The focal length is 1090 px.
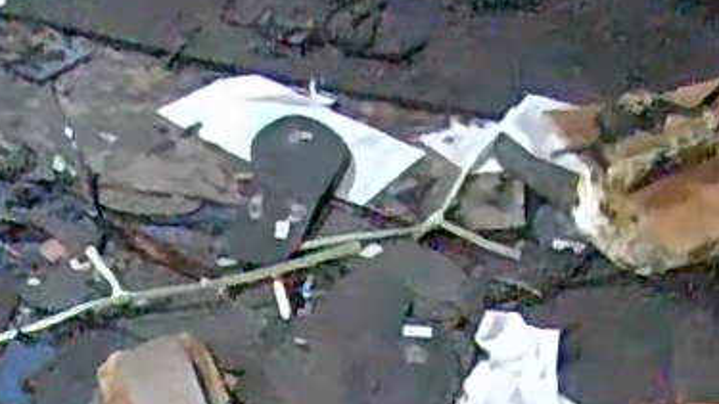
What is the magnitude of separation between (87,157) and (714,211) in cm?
61.9

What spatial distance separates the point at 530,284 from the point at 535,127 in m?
0.24

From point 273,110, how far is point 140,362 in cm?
49.7

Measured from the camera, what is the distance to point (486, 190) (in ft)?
3.76

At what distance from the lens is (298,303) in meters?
0.95

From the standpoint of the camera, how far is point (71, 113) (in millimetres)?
1196

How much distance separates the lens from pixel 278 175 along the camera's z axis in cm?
111.0

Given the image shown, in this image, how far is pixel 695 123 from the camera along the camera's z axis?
1.04 meters

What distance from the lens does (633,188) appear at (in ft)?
3.25

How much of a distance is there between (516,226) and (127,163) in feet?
1.33

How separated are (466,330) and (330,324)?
115 millimetres

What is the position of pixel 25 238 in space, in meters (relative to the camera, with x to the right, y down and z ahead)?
(-0.312, 0.034, 1.004)

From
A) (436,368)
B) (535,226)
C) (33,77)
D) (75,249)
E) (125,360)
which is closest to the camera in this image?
(125,360)

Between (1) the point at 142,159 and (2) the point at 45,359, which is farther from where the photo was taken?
(1) the point at 142,159

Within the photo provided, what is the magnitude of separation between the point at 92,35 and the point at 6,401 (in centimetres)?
63.5

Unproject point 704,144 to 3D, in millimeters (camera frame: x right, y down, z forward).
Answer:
(315, -53, 1024)

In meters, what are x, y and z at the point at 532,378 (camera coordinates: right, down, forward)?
(0.138, 0.141, 0.888)

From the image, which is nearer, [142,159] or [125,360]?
[125,360]

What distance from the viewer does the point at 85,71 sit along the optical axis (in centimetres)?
128.7

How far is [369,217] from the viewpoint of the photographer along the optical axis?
1064mm

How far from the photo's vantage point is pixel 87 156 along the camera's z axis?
3.697 feet

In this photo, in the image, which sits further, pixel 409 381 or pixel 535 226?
pixel 535 226

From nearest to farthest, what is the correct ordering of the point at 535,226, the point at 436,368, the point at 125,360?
1. the point at 125,360
2. the point at 436,368
3. the point at 535,226
